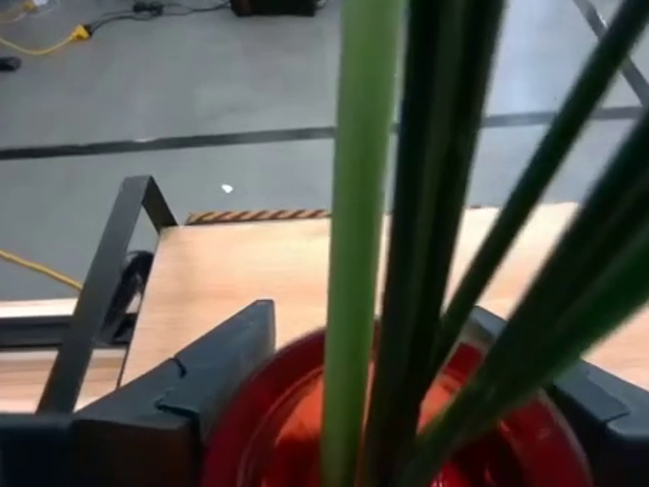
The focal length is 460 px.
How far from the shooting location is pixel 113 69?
2345 millimetres

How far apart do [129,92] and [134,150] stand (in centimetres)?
46.0

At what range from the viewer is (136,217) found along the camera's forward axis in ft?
0.609

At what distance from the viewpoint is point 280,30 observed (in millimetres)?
2417

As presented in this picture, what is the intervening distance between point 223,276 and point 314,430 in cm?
12.2

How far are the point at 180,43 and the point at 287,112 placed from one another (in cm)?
90.6

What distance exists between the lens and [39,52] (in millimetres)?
2544

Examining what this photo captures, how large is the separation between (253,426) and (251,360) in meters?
0.015

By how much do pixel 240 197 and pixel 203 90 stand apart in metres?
0.753

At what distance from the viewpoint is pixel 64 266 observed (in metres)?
1.569

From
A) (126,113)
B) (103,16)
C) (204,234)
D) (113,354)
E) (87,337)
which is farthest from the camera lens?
(103,16)

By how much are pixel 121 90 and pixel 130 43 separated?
462 millimetres

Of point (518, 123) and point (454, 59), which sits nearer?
point (454, 59)

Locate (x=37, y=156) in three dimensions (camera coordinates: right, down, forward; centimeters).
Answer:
(-121.3, -36.8, 195.9)

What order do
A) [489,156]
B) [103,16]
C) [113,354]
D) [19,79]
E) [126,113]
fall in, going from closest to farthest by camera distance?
1. [113,354]
2. [489,156]
3. [126,113]
4. [19,79]
5. [103,16]

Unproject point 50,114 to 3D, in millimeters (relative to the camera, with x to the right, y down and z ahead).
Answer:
(-1266, -593, 2140)

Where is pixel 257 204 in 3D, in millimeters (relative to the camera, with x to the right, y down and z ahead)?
(-238, -137, 1649)

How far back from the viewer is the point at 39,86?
2313mm

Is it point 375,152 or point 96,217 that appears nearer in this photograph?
point 375,152

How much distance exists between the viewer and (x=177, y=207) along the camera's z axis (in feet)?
5.529

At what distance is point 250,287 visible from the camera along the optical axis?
183 mm

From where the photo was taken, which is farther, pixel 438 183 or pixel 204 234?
pixel 204 234

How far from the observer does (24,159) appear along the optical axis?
1960 mm
